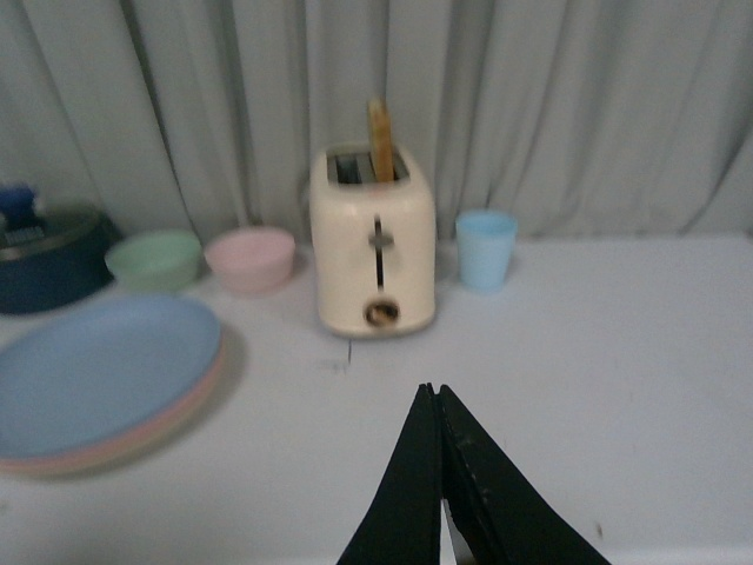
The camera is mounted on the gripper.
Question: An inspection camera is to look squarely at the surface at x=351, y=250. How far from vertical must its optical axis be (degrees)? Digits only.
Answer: 85

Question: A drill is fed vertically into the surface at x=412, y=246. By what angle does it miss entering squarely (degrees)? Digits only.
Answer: 84

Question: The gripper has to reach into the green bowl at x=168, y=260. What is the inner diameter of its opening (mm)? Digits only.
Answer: 110

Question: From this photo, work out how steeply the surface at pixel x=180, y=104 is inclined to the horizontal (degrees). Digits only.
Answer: 90

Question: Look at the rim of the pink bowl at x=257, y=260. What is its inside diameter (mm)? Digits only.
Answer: 113

